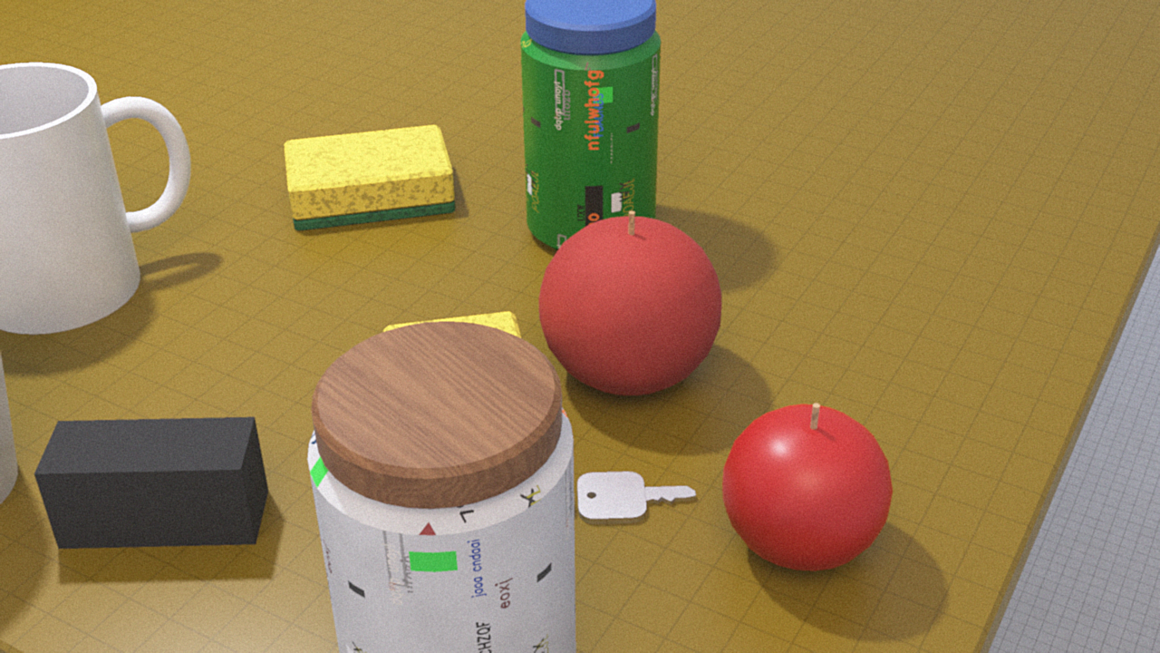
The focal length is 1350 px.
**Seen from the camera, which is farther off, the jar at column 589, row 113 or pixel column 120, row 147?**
Pixel column 120, row 147.

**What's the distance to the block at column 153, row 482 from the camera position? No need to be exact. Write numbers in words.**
Fifty centimetres.

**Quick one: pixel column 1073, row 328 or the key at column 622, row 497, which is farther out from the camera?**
Pixel column 1073, row 328.

